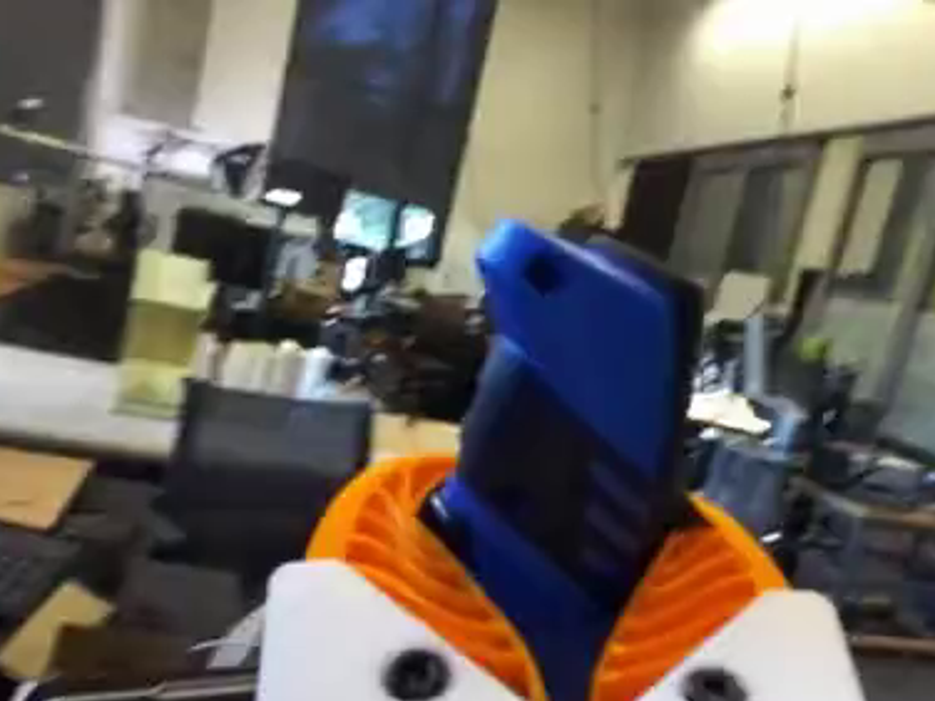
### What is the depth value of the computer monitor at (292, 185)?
about 188.2 inches

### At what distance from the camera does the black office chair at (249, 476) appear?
about 81.4 inches

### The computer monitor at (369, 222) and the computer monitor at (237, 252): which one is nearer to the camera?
the computer monitor at (237, 252)

